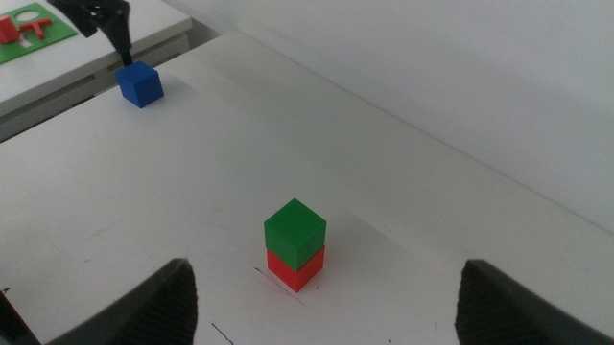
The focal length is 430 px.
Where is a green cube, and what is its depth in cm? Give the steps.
Pixel: (295, 226)
Endpoints: (275, 213), (315, 253)
Size in pixels = √((315 − 275)² + (253 − 213)²) = 57 px
Actual size ≈ 6.6 cm
Depth = focal length × actual size / size in pixels = 430 × 6.6 / 57 = 49.8 cm
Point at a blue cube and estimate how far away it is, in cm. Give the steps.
Pixel: (137, 77)
Endpoints: (122, 93), (159, 74)
Size in pixels = √((159 − 122)² + (93 − 74)²) = 42 px
Actual size ≈ 7.2 cm
Depth = focal length × actual size / size in pixels = 430 × 7.2 / 42 = 73.7 cm
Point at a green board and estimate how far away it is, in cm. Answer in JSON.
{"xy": [59, 32], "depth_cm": 87.9}
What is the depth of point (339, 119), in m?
0.760
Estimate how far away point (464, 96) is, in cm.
65.6
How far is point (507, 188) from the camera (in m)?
0.663
